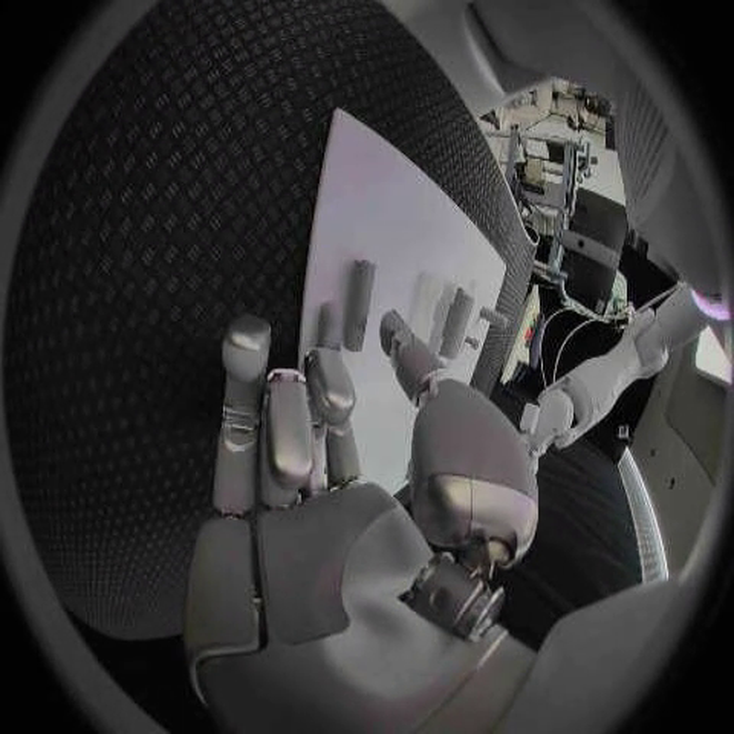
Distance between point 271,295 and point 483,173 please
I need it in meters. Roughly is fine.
0.27 m

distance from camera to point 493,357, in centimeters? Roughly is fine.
48 cm

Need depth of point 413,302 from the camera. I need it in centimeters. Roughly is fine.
18 cm

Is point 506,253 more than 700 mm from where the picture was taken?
No

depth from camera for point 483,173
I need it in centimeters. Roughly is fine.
19 cm

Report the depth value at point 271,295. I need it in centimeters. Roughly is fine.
11 cm

